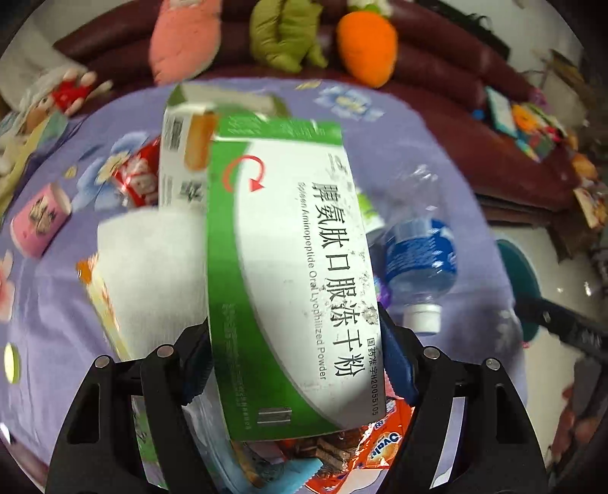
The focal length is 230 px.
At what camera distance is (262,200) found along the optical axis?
9.8 cm

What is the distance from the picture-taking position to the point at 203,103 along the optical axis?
120mm

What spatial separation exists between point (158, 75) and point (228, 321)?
84.6 cm

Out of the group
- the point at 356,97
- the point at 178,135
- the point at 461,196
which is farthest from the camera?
the point at 356,97

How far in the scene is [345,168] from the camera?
11.4 centimetres

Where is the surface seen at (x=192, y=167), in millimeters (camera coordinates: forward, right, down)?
(154, -77, -59)

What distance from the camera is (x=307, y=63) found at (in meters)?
0.62

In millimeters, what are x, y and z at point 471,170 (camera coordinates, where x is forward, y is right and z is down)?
(533, 525, -233)

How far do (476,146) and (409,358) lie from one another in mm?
802

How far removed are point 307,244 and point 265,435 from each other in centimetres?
8.1

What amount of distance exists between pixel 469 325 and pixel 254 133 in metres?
0.26

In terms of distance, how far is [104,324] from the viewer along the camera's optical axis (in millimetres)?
118

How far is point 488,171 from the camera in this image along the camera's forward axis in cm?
53.8

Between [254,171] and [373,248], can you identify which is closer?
[254,171]

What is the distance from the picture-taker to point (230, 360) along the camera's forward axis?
0.249 feet

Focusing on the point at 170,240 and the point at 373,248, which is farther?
the point at 373,248

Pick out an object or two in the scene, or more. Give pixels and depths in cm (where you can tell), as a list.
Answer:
- bread carton [182, 160]: 14.7 cm
- pink cup [40, 219]
- white tissue [152, 266]: 14.1 cm
- red can [137, 179]: 17.6 cm
- clear water bottle [418, 258]
- orange snack wrapper [380, 445]

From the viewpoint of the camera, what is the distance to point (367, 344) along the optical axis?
0.09 meters
